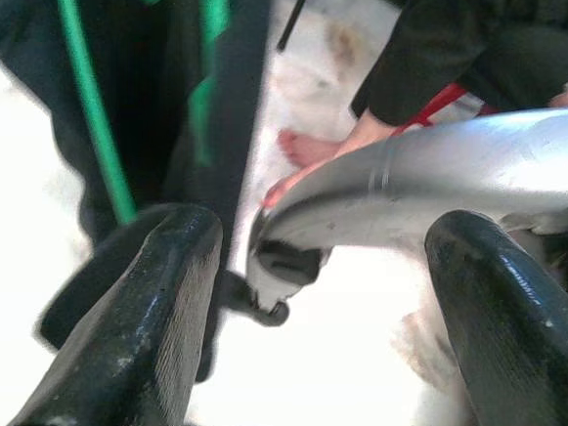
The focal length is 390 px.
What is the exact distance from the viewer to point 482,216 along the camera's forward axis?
0.094 m

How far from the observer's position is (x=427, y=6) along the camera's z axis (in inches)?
21.51

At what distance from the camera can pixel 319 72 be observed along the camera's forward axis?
3.672 feet

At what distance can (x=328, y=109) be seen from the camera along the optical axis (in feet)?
3.506

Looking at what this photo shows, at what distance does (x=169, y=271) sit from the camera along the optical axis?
0.068m

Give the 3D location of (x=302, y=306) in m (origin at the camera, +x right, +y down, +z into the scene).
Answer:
(0.038, 0.194, 0.809)

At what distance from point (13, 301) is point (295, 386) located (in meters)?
0.509

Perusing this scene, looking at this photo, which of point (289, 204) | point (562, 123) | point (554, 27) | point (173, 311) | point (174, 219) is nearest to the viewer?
point (173, 311)

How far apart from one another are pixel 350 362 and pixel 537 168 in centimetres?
67.1

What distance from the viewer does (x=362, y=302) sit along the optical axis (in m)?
0.860

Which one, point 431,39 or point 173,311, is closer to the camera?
point 173,311

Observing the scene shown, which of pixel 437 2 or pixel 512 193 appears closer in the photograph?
pixel 512 193

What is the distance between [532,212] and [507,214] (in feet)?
0.044

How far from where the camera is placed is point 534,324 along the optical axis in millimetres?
60

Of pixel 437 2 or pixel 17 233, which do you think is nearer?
pixel 437 2

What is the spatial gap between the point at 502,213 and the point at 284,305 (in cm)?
51.5

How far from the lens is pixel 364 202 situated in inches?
11.68

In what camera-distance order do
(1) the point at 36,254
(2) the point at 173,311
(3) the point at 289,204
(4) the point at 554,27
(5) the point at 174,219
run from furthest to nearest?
(1) the point at 36,254 → (4) the point at 554,27 → (3) the point at 289,204 → (5) the point at 174,219 → (2) the point at 173,311

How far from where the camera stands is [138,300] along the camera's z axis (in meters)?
0.061

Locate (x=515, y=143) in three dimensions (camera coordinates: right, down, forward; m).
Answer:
(0.142, -0.043, 0.236)

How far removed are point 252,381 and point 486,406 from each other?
710 millimetres

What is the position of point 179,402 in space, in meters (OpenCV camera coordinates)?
(-0.019, 0.035, 0.071)

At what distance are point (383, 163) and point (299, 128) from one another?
0.734 m
